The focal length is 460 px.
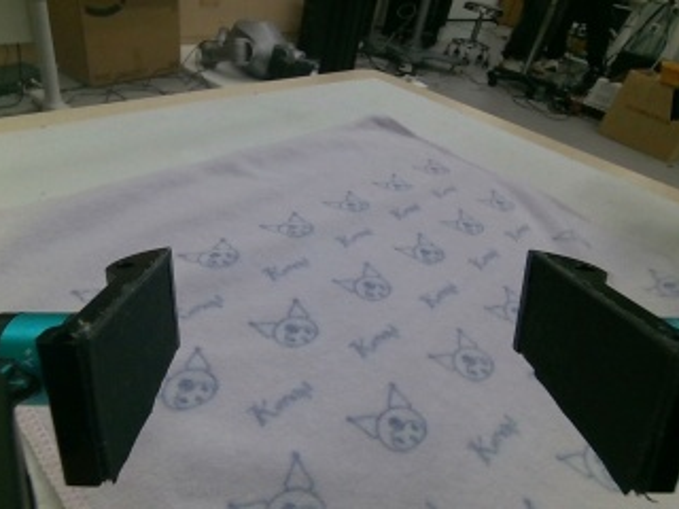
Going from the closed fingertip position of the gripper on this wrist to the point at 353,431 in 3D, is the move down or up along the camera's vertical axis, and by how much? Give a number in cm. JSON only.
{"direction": "down", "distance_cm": 6.0}

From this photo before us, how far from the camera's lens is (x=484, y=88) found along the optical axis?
3214 millimetres

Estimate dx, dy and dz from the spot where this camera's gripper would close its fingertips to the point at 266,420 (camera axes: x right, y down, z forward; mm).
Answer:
(-28, 55, 56)

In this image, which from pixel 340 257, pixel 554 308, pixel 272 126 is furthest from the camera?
pixel 272 126

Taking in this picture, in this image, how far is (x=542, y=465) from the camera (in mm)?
182

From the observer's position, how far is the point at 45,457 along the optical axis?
0.141m

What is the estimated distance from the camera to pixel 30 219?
0.764 feet

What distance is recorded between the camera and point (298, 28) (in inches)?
118.19

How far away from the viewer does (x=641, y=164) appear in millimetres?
2472

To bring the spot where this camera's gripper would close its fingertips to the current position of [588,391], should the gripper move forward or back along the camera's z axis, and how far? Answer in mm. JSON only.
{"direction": "back", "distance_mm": 33}

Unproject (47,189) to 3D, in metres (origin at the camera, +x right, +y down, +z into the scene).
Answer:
(-0.173, -0.038, 0.259)

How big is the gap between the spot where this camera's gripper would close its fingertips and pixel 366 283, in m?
0.136

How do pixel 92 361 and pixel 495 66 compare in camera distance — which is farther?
pixel 495 66

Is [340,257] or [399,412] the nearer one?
[399,412]

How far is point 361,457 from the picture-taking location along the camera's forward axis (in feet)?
0.549

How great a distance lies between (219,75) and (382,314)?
241.9 centimetres

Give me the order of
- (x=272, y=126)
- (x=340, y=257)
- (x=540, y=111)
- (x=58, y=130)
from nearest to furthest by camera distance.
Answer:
(x=340, y=257) → (x=58, y=130) → (x=272, y=126) → (x=540, y=111)

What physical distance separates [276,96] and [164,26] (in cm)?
211.2

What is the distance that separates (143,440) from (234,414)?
33 millimetres

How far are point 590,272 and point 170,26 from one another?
2548mm

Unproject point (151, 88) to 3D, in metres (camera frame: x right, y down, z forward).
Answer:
(-0.893, -0.792, 2.115)

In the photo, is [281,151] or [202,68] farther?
[202,68]

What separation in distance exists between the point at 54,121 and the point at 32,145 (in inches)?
1.64

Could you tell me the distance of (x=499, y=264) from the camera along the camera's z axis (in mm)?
290

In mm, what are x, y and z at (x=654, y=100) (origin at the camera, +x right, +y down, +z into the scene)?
(1635, -803, 2528)

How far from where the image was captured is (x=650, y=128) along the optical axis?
8.444 feet

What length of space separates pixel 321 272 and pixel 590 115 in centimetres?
340.5
